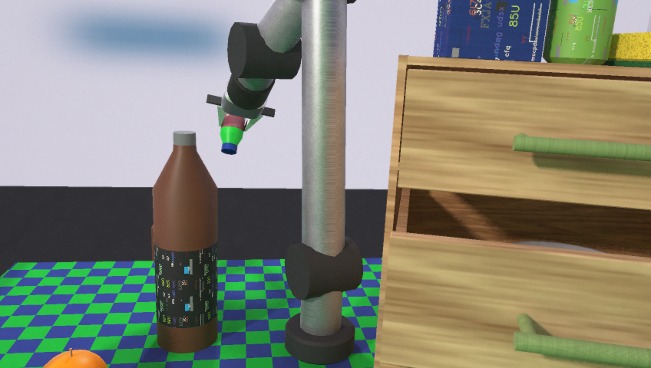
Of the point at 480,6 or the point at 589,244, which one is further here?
the point at 589,244

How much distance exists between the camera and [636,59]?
507mm

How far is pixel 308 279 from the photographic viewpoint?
0.699 meters

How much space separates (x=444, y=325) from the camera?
0.345 metres

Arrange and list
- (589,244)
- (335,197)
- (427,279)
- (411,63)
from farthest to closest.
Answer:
(335,197)
(589,244)
(411,63)
(427,279)

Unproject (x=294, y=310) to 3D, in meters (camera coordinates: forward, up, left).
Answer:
(0.886, -0.214, 0.053)

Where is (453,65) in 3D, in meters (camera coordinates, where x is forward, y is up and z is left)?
(0.496, 0.113, -0.121)

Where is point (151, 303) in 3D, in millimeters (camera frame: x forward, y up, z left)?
(883, -203, 294)

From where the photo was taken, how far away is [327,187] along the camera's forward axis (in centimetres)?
70.1

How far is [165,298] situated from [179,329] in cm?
4.8

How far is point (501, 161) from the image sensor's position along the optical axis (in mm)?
399

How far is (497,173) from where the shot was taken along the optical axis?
0.402m

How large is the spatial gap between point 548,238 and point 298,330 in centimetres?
37.1

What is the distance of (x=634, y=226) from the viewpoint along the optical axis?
0.551 meters

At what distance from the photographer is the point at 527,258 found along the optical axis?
12.80 inches

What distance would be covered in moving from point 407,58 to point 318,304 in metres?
0.380

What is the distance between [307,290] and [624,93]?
45.7cm

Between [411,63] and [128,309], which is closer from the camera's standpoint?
[411,63]

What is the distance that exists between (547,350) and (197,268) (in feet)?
1.706

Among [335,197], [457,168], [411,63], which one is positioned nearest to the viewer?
[457,168]

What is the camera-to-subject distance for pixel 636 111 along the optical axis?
37.4 centimetres

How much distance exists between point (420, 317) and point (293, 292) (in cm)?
41.5

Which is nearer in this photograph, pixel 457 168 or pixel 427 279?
pixel 427 279
